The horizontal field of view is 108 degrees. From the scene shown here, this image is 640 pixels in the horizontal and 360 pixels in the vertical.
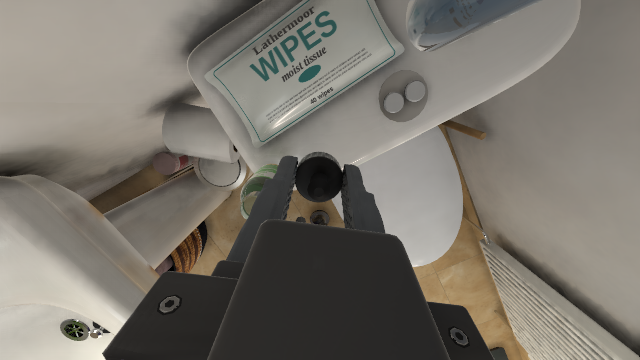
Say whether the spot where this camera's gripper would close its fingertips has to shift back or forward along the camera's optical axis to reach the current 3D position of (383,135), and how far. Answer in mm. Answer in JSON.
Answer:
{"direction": "forward", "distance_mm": 89}

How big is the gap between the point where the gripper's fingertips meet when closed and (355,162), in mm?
110

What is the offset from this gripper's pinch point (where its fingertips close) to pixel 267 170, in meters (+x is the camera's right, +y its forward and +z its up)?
(-0.052, 0.065, 0.003)

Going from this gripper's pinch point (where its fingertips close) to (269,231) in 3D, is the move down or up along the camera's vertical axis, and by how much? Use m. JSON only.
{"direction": "down", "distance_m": 0.017}

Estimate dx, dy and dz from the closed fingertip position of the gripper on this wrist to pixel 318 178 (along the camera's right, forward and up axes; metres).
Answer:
(-0.001, -0.025, -0.006)

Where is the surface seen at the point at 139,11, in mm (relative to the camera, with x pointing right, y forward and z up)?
(-128, 166, 119)

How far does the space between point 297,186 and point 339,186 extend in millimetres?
28

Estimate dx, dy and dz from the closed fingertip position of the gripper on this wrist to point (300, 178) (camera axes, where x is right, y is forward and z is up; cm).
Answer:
(-1.3, -1.2, -0.6)

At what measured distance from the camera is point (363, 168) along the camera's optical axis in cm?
62.9

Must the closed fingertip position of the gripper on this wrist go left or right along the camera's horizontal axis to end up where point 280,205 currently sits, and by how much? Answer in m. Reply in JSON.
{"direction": "left", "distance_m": 0.018}

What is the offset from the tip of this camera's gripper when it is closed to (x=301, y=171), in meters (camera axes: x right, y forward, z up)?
(-0.012, -0.013, -0.001)

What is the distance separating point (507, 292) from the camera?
3.040ft

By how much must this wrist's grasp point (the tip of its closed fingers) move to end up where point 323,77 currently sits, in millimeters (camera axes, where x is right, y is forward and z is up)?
(3, 47, 88)

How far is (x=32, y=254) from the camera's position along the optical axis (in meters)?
0.248

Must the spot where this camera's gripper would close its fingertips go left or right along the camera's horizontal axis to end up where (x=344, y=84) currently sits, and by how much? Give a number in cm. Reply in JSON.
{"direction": "right", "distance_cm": 2.4}

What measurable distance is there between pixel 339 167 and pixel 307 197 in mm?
30

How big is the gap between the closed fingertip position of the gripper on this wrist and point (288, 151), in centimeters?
10.4

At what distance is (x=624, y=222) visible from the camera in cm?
43.3

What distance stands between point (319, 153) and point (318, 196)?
0.125ft

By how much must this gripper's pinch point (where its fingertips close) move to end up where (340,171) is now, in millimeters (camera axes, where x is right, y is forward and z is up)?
(14, -13, -1)
